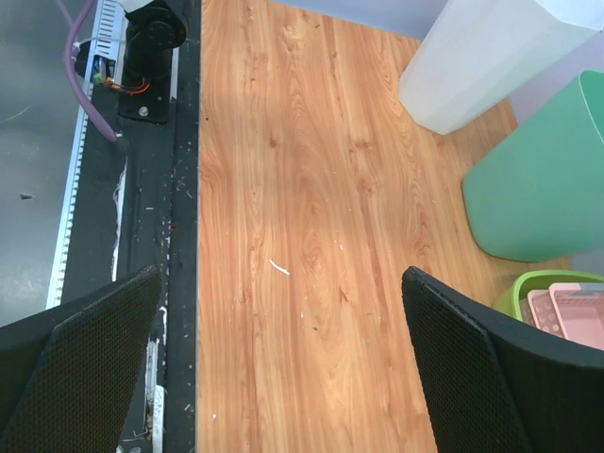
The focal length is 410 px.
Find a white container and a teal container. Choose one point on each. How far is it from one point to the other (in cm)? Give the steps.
White container: pixel (495, 40), depth ≈ 59.8 cm
Teal container: pixel (587, 178), depth ≈ 51.4 cm
Offset across the image ≈ 22.9 cm
Depth offset = 59.8 - 51.4 = 8.4 cm
Straight-line distance = sqrt(offset across the image^2 + depth offset^2) = sqrt(22.9^2 + 8.4^2) = 24.4 cm
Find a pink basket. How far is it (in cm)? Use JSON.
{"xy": [601, 315], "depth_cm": 66.8}
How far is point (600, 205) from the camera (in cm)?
52.3
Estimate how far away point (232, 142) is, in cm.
62.5
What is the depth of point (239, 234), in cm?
56.3
